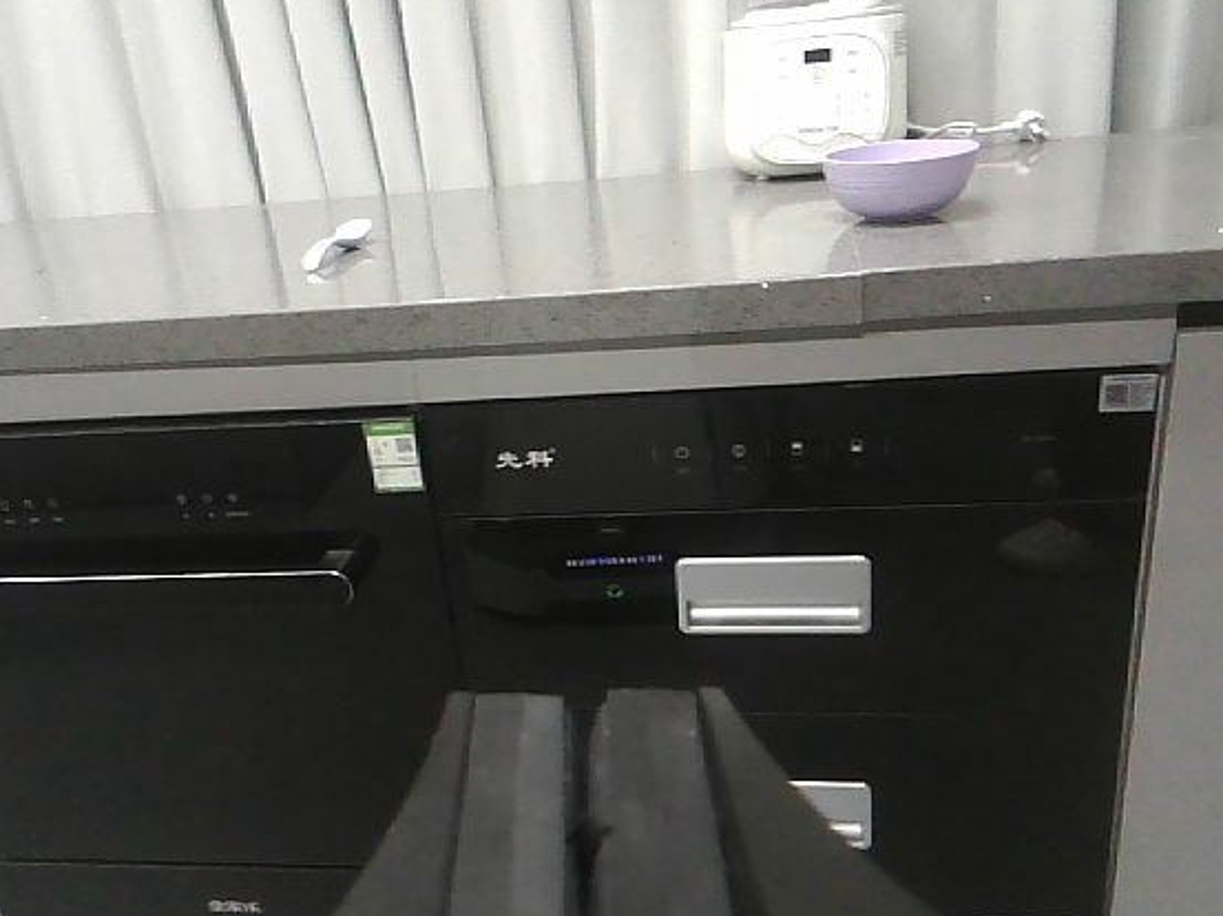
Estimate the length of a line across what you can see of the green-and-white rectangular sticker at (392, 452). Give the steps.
Physical span ≈ 6.4 cm
Endpoints: (388, 420), (398, 490)
Apparent span = √((398 − 388)² + (490 − 420)²) = 71 px
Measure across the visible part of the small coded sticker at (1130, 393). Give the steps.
Physical span ≈ 4.1 cm
Endpoints: (1100, 393), (1157, 393)
Apparent span = 1157 − 1100 = 57 px
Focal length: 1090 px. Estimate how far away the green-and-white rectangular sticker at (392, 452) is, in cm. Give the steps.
Distance from the camera = focal length × physical span / apparent span = 1090 × 6.4 / 71 = 98.3 cm
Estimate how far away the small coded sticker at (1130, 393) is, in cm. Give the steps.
Distance from the camera = focal length × physical span / apparent span = 1090 × 4.1 / 57 = 78.4 cm
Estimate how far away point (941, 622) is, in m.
0.941
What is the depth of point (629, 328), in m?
0.864
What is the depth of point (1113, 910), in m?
1.035
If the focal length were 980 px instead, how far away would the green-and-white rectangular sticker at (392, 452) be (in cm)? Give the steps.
Distance from the camera = focal length × physical span / apparent span = 980 × 6.4 / 71 = 88.3 cm
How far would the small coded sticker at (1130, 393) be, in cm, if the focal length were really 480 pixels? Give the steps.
Distance from the camera = focal length × physical span / apparent span = 480 × 4.1 / 57 = 34.5 cm
